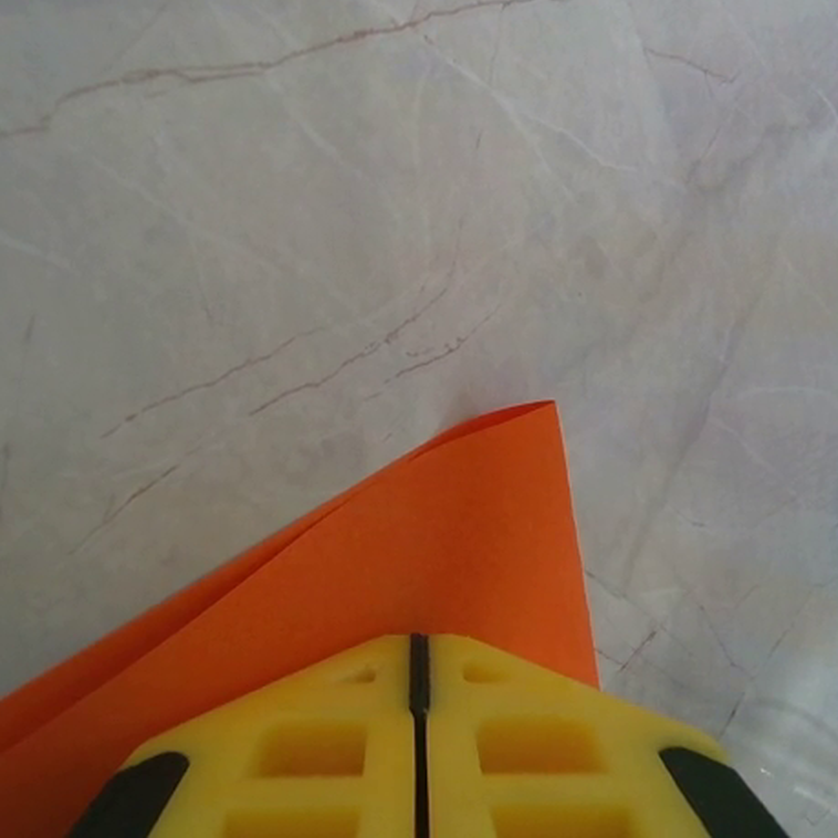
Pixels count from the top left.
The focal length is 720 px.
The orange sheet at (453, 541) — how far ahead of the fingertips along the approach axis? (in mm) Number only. 8
